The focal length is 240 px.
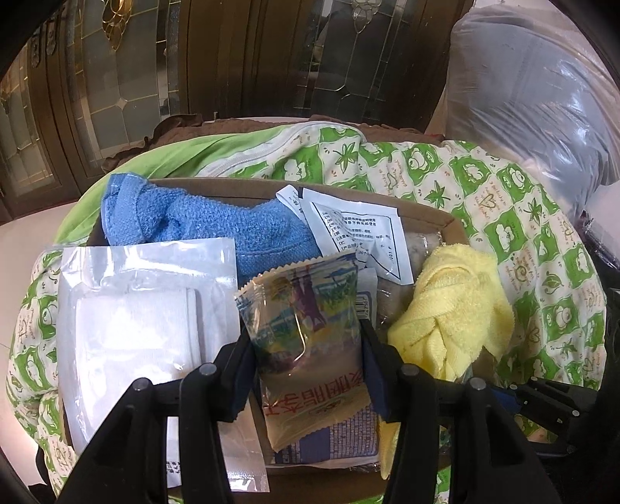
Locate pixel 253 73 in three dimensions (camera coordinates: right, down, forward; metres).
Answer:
(-0.179, -0.618, 0.591)

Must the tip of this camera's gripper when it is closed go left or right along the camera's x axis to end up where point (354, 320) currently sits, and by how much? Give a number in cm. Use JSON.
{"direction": "right", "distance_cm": 2.1}

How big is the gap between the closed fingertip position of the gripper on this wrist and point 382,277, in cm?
5.9

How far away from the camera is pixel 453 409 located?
6.0 centimetres

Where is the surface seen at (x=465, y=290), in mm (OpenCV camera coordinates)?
(89, 16, 113)

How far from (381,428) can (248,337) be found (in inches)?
3.50

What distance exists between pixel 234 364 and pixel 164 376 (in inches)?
1.73

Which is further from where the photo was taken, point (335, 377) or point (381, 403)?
point (335, 377)

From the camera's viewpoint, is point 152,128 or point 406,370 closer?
point 406,370

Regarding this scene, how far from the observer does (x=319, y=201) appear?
162 millimetres

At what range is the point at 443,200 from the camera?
0.199m

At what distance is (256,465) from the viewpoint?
0.292ft

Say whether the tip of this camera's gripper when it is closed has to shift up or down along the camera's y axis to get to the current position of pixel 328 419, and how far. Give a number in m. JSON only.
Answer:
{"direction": "down", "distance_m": 0.043}

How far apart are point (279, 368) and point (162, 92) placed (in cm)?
93.6

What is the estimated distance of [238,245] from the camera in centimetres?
11.7

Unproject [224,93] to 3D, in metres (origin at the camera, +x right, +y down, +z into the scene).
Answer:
(-0.283, -0.571, 0.628)

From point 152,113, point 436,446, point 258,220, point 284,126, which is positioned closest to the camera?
point 436,446

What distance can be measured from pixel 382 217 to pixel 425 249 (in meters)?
0.044

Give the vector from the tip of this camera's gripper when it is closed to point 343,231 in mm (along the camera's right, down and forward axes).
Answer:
(23, -54, 18)

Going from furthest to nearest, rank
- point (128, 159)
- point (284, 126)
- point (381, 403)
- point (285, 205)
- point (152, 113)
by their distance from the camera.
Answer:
point (152, 113)
point (128, 159)
point (284, 126)
point (285, 205)
point (381, 403)

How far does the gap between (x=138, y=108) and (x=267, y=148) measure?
33.70 inches

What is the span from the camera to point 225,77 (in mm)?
580

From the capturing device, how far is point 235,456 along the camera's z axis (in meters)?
0.086

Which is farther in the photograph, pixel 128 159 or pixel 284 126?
pixel 128 159

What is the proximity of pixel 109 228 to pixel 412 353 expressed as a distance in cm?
20.0

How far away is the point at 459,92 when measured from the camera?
294 millimetres

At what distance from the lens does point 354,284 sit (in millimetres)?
106
